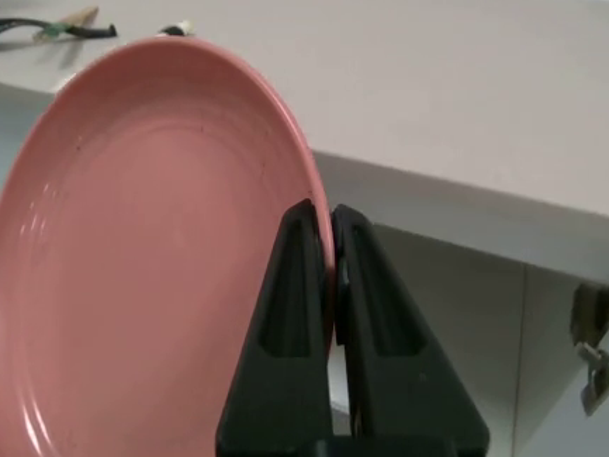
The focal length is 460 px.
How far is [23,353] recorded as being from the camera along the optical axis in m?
0.174

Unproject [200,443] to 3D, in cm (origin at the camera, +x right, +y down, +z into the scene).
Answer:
(-3.2, 6.7, 14.1)

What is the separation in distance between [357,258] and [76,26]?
0.455 meters

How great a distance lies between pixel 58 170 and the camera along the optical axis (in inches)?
7.18

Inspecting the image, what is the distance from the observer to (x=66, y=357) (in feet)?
0.559

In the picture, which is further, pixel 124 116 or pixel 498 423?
pixel 498 423

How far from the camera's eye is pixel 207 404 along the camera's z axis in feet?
0.472

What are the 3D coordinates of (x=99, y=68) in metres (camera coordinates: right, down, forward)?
(-0.075, -0.058, 0.164)

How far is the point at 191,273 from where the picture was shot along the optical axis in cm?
15.6

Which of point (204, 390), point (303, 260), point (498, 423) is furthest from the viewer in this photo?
point (498, 423)

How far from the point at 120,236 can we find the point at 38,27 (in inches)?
15.62

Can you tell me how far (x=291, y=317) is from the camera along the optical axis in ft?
0.276

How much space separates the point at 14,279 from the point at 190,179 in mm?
88

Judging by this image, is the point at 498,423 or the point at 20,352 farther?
the point at 498,423

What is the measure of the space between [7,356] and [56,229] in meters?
0.052

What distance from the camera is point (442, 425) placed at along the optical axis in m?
0.066

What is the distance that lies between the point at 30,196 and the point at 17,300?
4.2cm

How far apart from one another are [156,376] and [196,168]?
0.239ft

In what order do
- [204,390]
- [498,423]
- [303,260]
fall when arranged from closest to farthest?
1. [303,260]
2. [204,390]
3. [498,423]

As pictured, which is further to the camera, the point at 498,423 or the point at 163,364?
the point at 498,423

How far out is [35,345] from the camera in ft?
0.572

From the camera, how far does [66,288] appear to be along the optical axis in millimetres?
177

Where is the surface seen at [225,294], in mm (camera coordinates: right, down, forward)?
(-26, 22, 148)
